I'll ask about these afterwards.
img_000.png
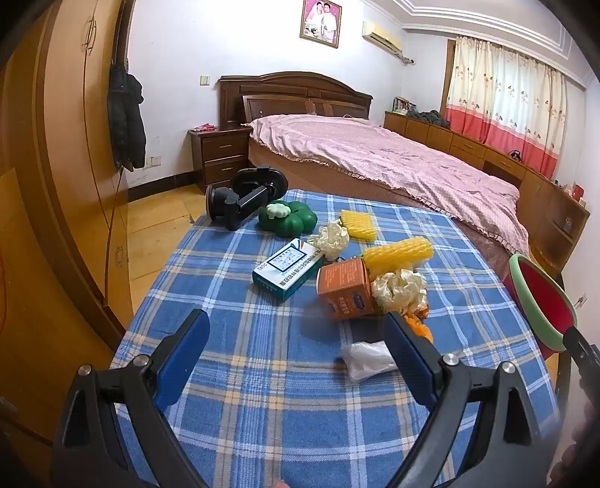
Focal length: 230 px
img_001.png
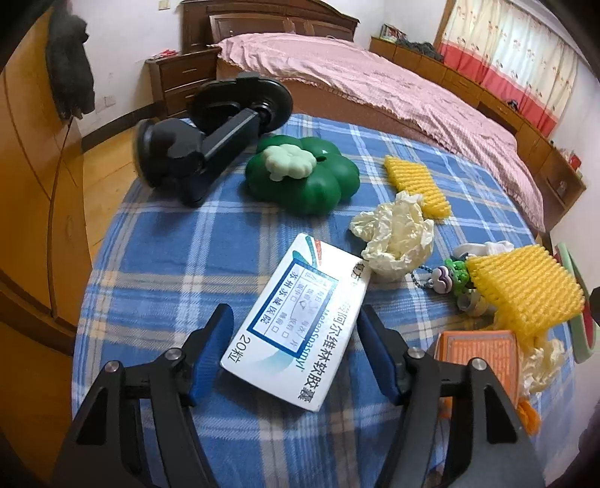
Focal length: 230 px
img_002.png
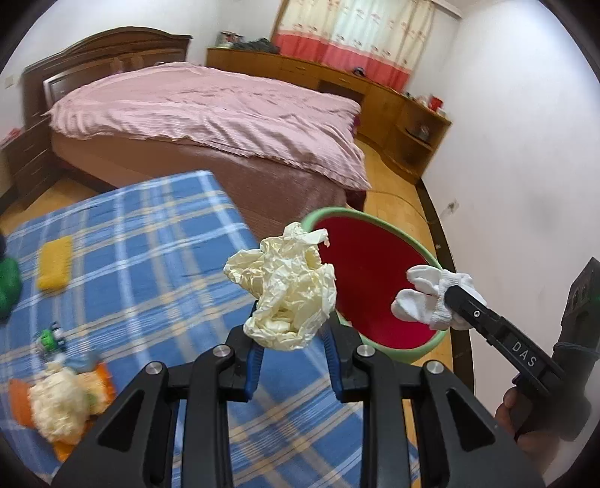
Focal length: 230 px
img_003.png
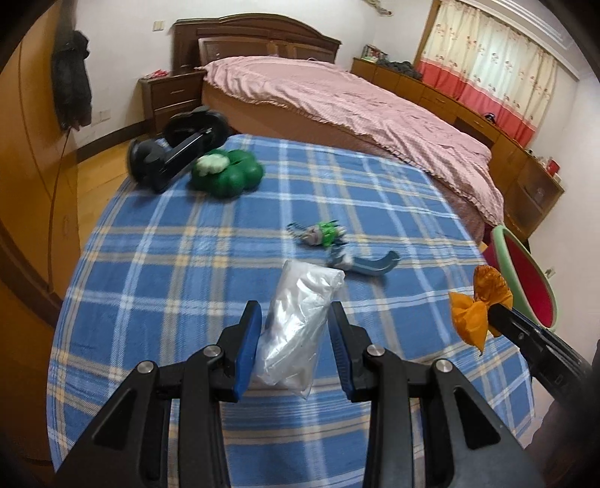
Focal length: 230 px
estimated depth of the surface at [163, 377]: 6 cm
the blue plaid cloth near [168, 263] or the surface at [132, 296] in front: the surface at [132, 296]
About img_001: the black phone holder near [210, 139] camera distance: 15 cm
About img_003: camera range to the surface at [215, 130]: 30 cm
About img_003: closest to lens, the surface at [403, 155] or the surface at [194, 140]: the surface at [194, 140]
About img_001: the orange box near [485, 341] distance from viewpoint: 8 cm
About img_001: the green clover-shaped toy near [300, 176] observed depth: 15 cm
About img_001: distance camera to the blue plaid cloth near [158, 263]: 13 cm
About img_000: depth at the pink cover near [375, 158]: 111 cm
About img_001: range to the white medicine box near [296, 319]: 11 cm
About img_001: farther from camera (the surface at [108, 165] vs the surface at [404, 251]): the surface at [108, 165]
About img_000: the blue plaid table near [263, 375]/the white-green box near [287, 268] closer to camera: the blue plaid table
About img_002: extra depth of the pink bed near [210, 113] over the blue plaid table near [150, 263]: 49 cm
